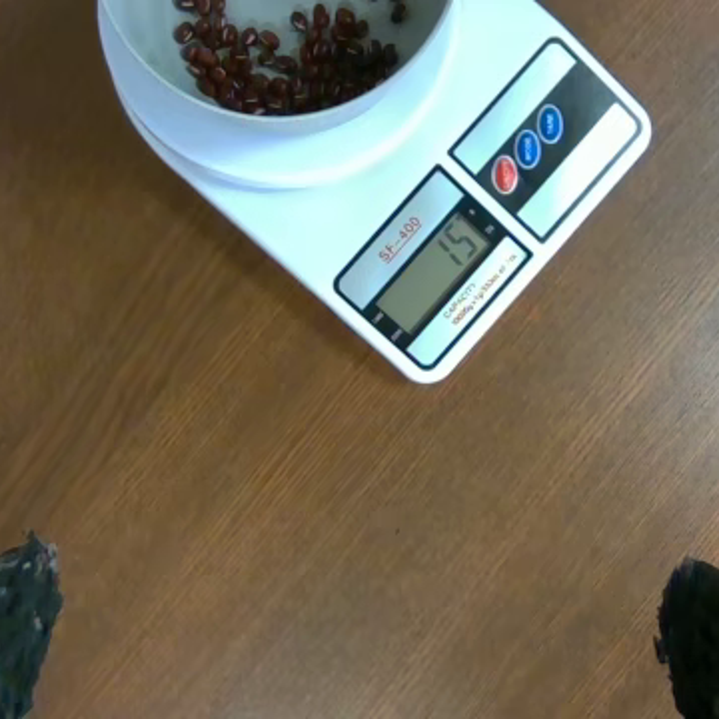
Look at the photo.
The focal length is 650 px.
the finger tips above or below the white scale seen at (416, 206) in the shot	below
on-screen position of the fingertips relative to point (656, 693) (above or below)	above
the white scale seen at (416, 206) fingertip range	0.201 meters
